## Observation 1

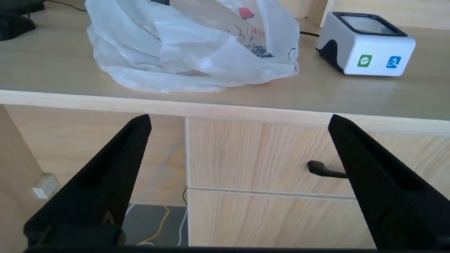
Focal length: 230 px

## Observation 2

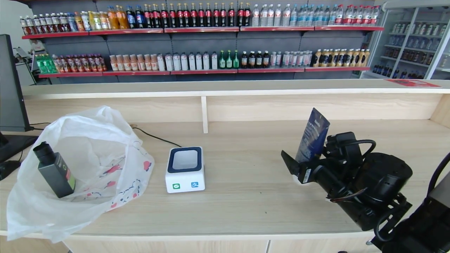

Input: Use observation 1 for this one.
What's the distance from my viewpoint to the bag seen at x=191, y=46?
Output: ~17.4 cm
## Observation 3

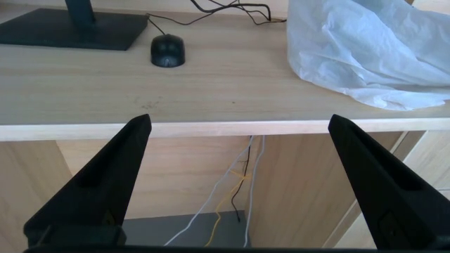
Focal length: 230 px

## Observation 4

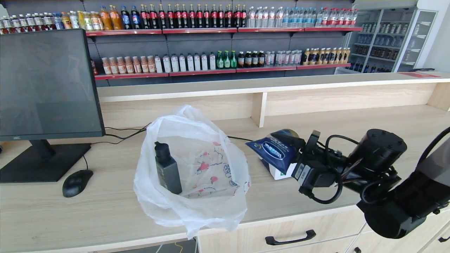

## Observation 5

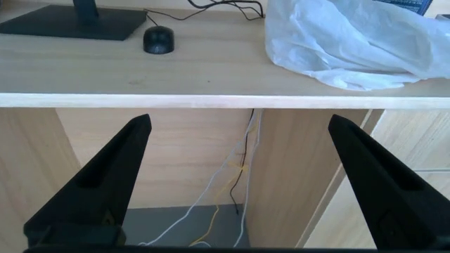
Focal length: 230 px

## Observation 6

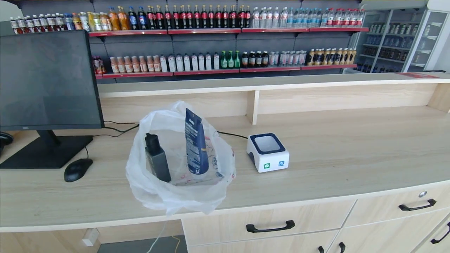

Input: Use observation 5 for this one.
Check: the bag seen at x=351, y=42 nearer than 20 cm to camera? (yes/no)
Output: no
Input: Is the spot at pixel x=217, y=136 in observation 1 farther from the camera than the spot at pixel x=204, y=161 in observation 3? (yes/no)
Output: no
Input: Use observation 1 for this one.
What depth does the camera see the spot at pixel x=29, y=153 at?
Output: ~94.7 cm
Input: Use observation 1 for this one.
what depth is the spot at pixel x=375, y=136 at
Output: ~27.6 cm
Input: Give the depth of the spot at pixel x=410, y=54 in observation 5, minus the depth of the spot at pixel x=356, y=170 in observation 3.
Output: 16.7 cm
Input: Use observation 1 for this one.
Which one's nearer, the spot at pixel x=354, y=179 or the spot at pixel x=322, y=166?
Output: the spot at pixel x=354, y=179
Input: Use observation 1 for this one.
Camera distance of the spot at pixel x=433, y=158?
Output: ~29.4 cm
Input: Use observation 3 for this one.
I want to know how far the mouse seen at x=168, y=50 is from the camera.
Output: ~32.6 cm
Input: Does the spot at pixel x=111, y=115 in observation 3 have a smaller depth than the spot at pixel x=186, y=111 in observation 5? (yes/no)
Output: yes
